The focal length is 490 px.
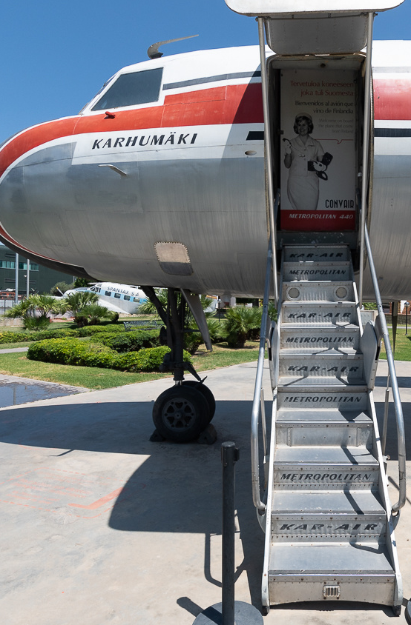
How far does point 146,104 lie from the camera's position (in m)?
6.49

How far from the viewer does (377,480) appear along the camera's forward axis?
4.15 metres

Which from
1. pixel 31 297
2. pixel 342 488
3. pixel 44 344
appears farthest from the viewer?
pixel 31 297

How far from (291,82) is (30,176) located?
12.2ft

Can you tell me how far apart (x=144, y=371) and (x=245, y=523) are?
1152cm

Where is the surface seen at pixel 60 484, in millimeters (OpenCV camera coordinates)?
(-1762, 2105, 6198)

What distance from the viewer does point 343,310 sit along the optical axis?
18.0 ft

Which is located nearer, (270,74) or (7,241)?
(270,74)

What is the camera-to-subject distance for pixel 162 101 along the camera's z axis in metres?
6.37

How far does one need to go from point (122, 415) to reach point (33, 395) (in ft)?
12.4

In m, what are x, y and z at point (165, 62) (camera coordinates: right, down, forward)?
(-0.53, -3.40, 6.67)

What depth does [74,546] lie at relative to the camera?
15.3 feet

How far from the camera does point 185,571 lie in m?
4.21

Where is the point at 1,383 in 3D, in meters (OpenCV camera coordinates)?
(-5.69, 2.00, 14.31)

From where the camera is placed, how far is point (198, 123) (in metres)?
5.98

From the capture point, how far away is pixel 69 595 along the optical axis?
12.9ft

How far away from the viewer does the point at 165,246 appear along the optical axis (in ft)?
21.4

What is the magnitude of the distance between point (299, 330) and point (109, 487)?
117 inches

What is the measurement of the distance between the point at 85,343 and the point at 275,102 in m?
15.5

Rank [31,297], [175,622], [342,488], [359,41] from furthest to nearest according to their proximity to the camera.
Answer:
[31,297] > [359,41] > [342,488] > [175,622]

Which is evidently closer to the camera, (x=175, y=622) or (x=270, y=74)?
(x=175, y=622)

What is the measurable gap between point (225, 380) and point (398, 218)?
9.00 m
